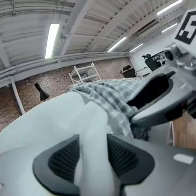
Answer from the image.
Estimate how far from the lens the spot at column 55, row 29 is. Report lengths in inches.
47.7

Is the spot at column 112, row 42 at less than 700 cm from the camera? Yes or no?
Yes

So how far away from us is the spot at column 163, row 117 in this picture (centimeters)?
9.2

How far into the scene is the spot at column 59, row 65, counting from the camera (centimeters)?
301.1

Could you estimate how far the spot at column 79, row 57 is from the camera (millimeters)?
3513

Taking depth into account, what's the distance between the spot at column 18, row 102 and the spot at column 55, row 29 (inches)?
90.8

